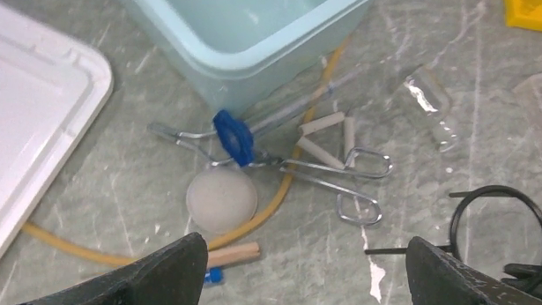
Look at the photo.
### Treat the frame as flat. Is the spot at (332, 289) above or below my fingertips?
Below.

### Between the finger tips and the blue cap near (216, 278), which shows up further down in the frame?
The blue cap near (216, 278).

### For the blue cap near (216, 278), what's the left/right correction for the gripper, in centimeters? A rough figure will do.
9cm to the left.

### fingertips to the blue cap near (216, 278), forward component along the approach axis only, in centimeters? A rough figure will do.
Approximately 7cm.

